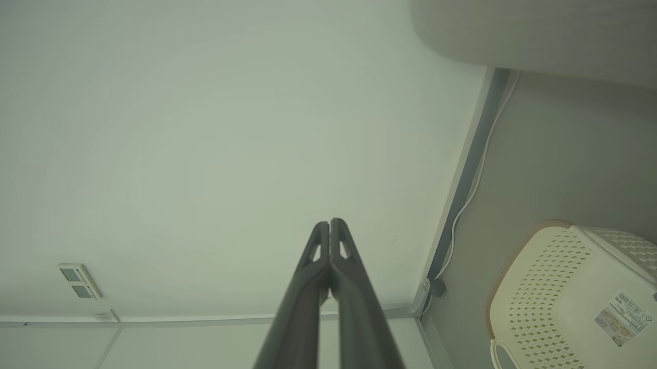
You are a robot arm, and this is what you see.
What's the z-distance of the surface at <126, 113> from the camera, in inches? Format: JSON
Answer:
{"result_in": 24.5}
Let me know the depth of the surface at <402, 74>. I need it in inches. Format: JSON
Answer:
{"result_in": 25.0}
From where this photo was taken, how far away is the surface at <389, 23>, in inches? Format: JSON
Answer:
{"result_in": 22.8}
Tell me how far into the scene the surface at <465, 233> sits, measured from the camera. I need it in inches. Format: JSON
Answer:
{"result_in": 32.9}
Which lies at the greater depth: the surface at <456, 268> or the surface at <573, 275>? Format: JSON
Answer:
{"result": "surface at <456, 268>"}
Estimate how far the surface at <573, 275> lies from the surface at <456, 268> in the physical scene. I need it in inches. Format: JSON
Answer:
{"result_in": 17.4}
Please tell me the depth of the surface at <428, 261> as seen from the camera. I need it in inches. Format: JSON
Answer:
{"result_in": 38.2}
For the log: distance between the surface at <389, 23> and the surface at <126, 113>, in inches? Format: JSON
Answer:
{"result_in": 26.6}
